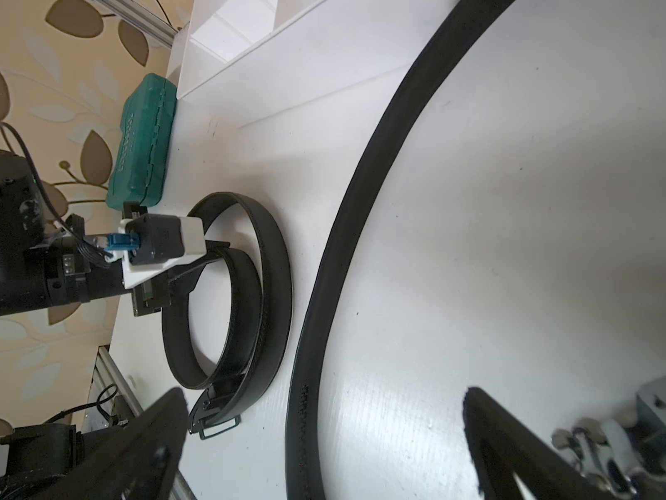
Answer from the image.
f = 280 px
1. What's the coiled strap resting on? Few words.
On the white tabletop
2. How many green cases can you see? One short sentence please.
There is one green case.
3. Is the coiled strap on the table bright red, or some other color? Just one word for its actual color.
Black
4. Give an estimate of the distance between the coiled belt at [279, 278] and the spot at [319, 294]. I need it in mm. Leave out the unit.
54
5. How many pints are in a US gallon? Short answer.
8 pints
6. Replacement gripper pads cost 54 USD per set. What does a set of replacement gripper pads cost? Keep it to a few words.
54 USD per set
